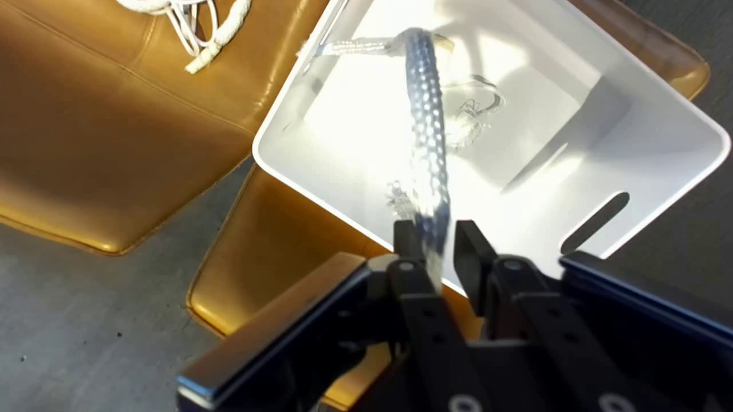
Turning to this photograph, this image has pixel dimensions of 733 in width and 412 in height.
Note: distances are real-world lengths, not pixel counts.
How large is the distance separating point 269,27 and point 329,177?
213mm

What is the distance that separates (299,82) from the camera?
1.459 feet

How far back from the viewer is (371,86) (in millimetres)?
556

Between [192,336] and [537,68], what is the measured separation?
54.4 centimetres

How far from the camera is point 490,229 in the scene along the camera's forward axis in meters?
0.631

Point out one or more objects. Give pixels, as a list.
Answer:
- pale braided rope (426,126)

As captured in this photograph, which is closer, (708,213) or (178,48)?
(178,48)

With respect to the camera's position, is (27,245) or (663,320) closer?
(663,320)

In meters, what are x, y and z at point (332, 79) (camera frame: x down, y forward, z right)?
(-0.168, 0.559, -0.044)

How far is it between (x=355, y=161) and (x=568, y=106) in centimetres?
28.7

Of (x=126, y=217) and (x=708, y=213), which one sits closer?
(x=126, y=217)

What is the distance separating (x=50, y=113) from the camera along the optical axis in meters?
0.490

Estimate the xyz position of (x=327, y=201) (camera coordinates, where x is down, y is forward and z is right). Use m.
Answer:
(-0.005, 0.481, -0.044)

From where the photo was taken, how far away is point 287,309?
107 mm

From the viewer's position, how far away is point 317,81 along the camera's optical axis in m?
0.548

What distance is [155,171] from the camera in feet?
1.566

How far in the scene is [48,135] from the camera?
463mm

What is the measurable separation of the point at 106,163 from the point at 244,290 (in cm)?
20.5
